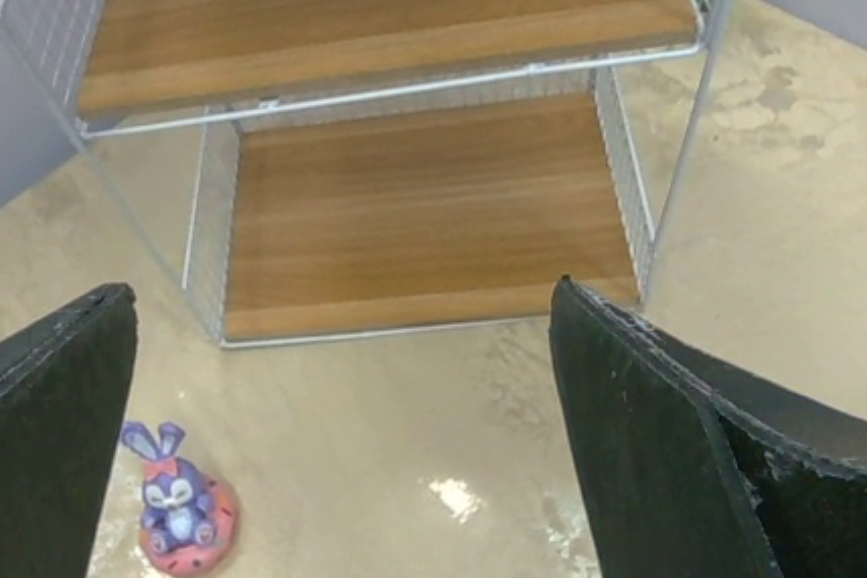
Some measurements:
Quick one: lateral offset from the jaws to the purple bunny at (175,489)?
left by 10.3 centimetres

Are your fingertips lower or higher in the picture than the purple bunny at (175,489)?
higher

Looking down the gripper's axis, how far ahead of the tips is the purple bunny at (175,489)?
9.4 centimetres

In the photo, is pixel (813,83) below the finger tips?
no

